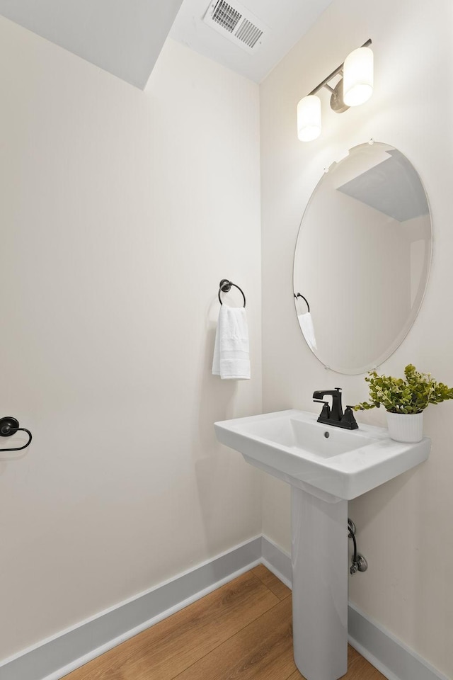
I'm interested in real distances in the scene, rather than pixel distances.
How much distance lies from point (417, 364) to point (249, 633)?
1262 millimetres

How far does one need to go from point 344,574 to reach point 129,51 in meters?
2.04

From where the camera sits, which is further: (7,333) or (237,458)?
(237,458)

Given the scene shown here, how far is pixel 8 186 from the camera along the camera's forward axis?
3.76ft

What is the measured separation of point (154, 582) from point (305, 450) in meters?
0.88

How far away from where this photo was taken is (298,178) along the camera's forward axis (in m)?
1.59

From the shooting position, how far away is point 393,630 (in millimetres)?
1165

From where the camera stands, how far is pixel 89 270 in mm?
1297

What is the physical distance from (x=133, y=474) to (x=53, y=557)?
378 mm

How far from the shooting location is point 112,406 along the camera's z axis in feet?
4.42

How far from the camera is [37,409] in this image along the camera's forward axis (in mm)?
1188

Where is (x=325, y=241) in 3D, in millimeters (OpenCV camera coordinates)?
(438, -435, 1457)

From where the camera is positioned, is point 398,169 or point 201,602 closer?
point 398,169

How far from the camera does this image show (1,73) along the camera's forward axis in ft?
3.76

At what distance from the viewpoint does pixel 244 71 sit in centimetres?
175

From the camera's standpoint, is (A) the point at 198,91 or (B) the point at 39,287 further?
(A) the point at 198,91

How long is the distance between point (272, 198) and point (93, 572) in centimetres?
188

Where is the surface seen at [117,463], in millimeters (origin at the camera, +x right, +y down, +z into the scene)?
(-445, 506, 1356)

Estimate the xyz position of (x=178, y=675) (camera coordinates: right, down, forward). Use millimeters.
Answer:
(-174, 1204, 1188)

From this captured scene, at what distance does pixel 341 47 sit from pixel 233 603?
246cm

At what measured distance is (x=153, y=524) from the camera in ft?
4.72
